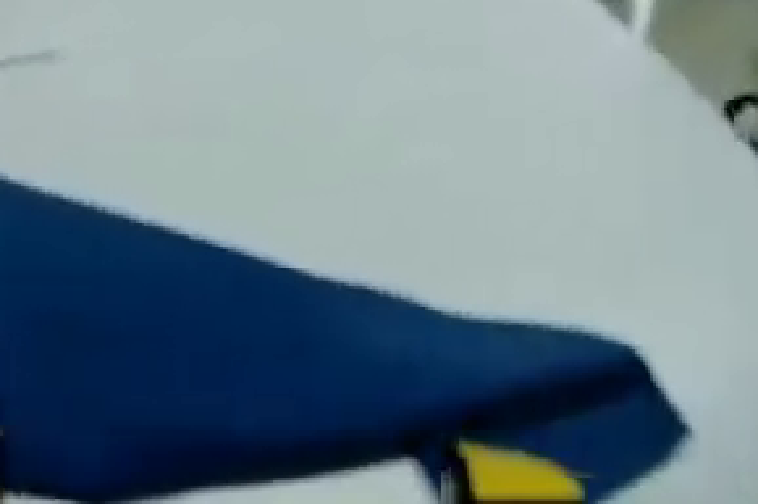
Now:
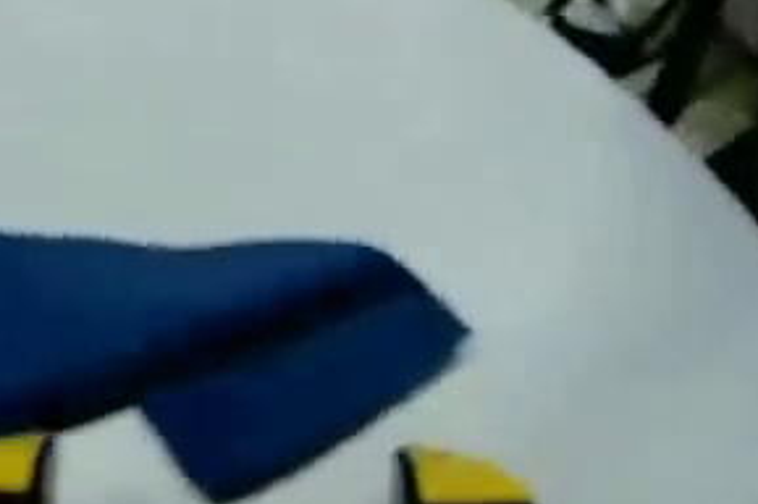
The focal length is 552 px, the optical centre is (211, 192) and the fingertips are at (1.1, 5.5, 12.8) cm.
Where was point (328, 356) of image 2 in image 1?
[580, 440]
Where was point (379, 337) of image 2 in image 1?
[613, 428]
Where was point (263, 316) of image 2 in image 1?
[530, 396]
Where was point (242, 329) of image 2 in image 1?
[516, 405]
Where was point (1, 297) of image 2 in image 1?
[275, 331]
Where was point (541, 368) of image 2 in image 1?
[730, 475]
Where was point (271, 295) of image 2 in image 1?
[544, 379]
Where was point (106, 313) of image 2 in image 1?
[395, 372]
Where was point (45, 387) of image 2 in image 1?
[321, 433]
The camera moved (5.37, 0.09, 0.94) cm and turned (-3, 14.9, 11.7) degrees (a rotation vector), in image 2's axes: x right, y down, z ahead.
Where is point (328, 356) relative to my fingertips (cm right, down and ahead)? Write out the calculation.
In image 1: (580, 440)
Lens distortion: too large to triangulate
Estimated depth ≈ 14.7 cm
Right of the camera ≈ 3.3 cm
Down from the camera ≈ 4.6 cm
Offset = (right, down, depth) - fingertips = (3.3, 4.6, 14.7) - (1.1, 5.5, 12.8) = (2.2, -0.9, 1.9) cm
Would the fingertips close on that exact spot? no
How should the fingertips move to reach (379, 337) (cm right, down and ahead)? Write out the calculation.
In image 1: (613, 428)
Lens distortion: too large to triangulate
Estimated depth ≈ 14.8 cm
Right of the camera ≈ 4.8 cm
Down from the camera ≈ 4.1 cm
Offset = (right, down, depth) - fingertips = (4.8, 4.1, 14.8) - (1.1, 5.5, 12.8) = (3.7, -1.4, 2.0) cm
Would the fingertips close on that exact spot? no
